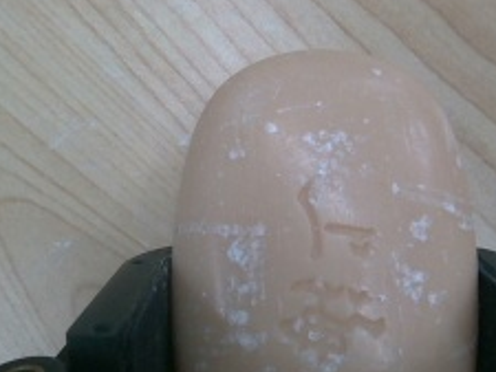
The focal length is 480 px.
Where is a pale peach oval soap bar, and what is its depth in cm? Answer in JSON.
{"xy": [325, 263], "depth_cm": 7.5}
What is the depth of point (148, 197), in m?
0.116
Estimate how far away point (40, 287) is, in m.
0.114
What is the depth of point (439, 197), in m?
0.080
